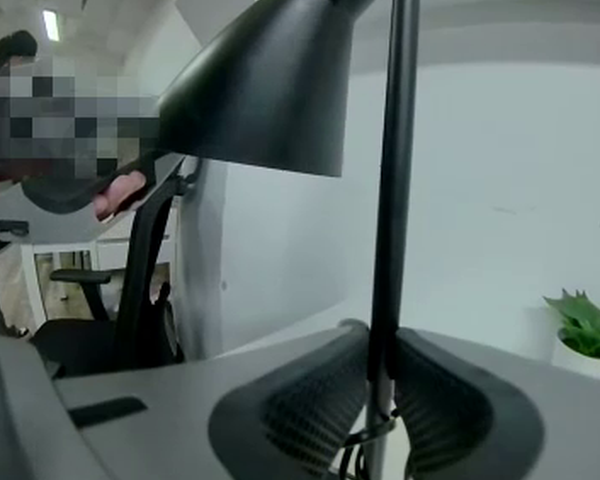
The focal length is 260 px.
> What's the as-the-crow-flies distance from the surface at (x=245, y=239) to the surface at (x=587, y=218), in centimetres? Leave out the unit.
75.6
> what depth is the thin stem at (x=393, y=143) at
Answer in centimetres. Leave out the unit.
8.8
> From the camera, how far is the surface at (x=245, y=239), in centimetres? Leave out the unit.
71.6
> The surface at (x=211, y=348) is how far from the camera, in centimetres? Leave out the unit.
81.0
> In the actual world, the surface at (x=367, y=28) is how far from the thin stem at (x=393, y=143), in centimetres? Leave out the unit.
65.7
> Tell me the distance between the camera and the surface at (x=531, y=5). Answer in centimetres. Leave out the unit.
22.5
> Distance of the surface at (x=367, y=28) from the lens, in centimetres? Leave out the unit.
50.3
